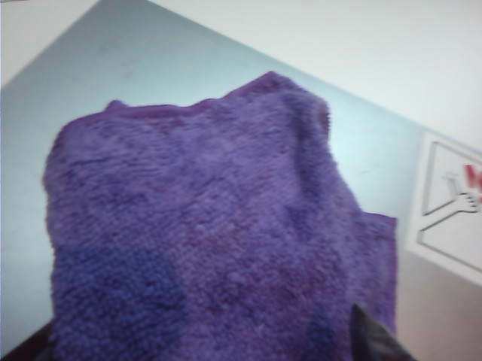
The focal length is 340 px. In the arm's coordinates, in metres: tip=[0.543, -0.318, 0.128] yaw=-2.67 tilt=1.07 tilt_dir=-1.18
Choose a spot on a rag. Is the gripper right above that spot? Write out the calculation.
Rag: at (210, 241)
Going straight down, the gripper lands at: (212, 322)
Offset right in the image ~ -0.002 m
Offset up in the image ~ 0.025 m
Image right, in the arm's axes = (cos(yaw), sin(yaw)) = (cos(-2.67), sin(-2.67)) = (-0.891, -0.454)
Image up, in the arm's axes = (-sin(yaw), cos(yaw)) = (0.454, -0.891)
Move = offset right * image right + offset up * image up = -0.002 * (-0.891, -0.454) + 0.025 * (0.454, -0.891) = (0.013, -0.021) m
New position = tip + move = (0.543, -0.318) + (0.013, -0.021) = (0.556, -0.339) m
Distance to move = sqrt(0.013**2 + (-0.021)**2) = 0.025 m
Lined up (within 0.02 m)? 0.025 >= 0.02, so no
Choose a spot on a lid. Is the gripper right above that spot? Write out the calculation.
Lid: at (121, 60)
Going straight down, the gripper lands at: (212, 322)
Offset right in the image ~ -0.062 m
Offset up in the image ~ 0.149 m
Image right, in the arm's axes = (cos(yaw), sin(yaw)) = (cos(-2.67), sin(-2.67)) = (-0.891, -0.454)
Image up, in the arm's axes = (-sin(yaw), cos(yaw)) = (0.454, -0.891)
Move = offset right * image right + offset up * image up = -0.062 * (-0.891, -0.454) + 0.149 * (0.454, -0.891) = (0.123, -0.105) m
New position = tip + move = (0.543, -0.318) + (0.123, -0.105) = (0.666, -0.423) m
Distance to move = sqrt(0.123**2 + (-0.105)**2) = 0.162 m
Lined up (within 0.02 m)? 0.162 >= 0.02, so no
